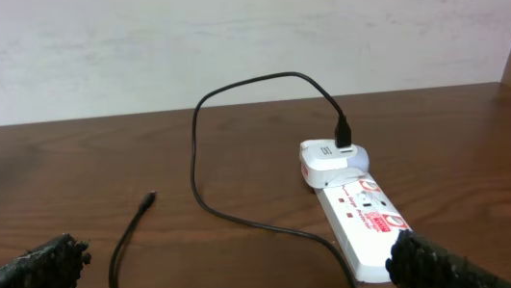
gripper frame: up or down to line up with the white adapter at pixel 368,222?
down
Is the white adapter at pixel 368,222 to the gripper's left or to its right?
right
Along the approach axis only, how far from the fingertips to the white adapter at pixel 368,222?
0.165 meters
